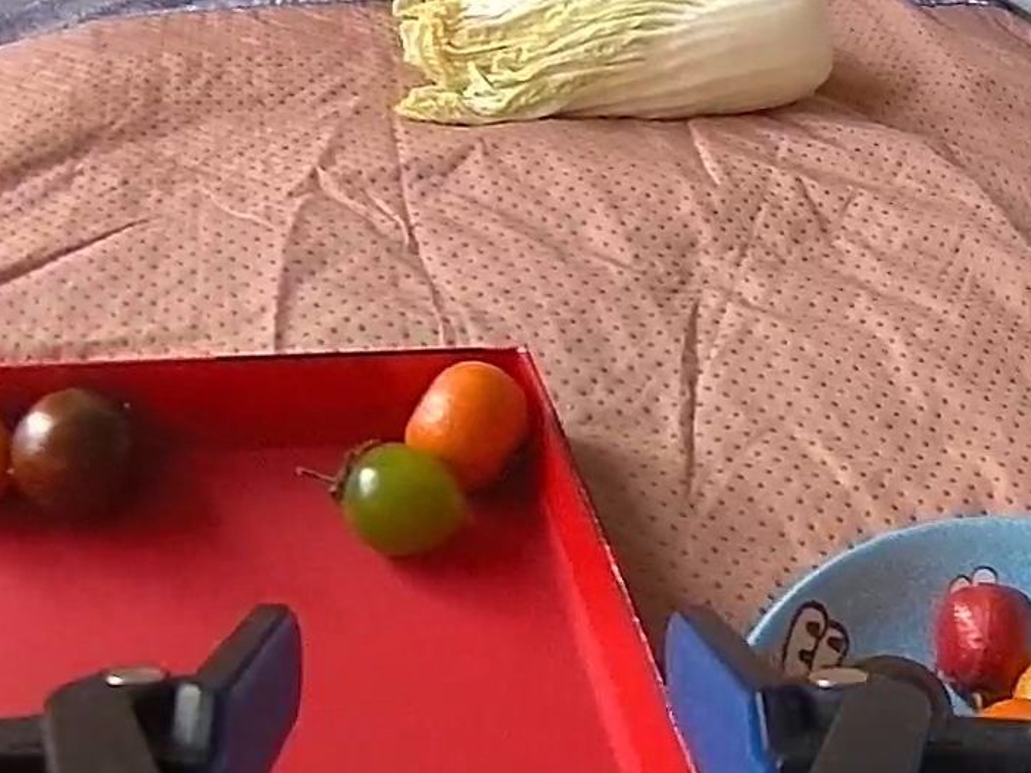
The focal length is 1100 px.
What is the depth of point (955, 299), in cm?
39.8
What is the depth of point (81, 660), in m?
0.267
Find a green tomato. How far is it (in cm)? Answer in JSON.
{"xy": [405, 497], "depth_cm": 29.6}
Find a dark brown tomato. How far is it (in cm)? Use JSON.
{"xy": [74, 453], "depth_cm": 29.1}
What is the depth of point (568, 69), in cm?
48.5
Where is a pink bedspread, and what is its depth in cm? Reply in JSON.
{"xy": [762, 284], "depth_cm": 41.2}
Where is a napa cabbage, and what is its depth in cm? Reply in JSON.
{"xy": [615, 56], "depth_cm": 48.1}
